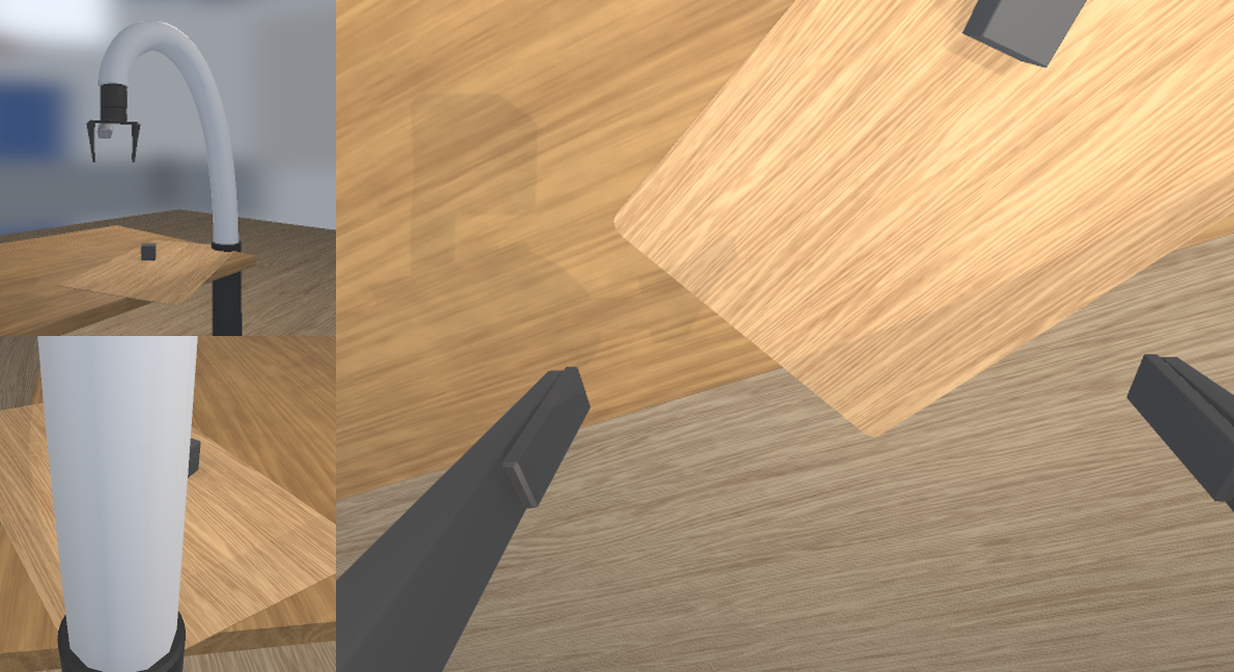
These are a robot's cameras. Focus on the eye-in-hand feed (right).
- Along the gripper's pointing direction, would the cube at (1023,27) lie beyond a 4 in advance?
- Yes.
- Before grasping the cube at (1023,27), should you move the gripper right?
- Yes.
